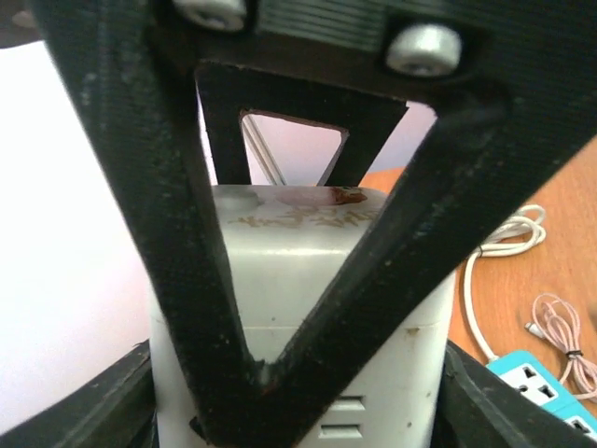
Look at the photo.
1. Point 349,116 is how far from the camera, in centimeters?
10.7 cm
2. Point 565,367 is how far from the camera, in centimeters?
32.2 cm
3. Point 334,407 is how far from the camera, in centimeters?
7.3 cm
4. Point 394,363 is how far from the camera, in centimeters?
7.1 cm
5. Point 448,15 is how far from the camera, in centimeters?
3.7 cm
